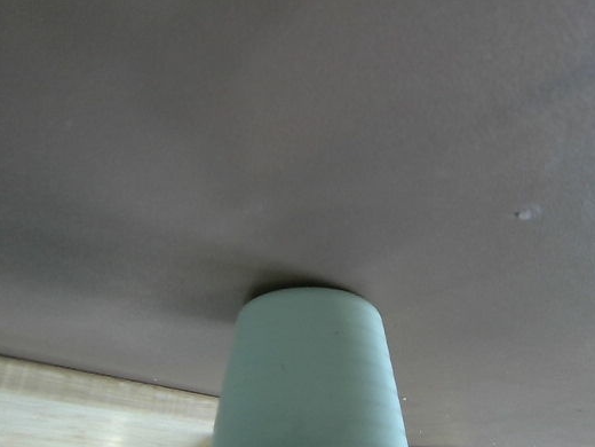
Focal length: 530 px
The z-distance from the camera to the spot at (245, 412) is 16.0 centimeters.
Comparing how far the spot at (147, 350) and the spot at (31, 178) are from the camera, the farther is the spot at (147, 350).
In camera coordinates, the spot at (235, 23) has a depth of 9.9 centimeters.
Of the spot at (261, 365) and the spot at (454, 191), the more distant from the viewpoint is the spot at (261, 365).
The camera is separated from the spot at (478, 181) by 13.9 centimeters.
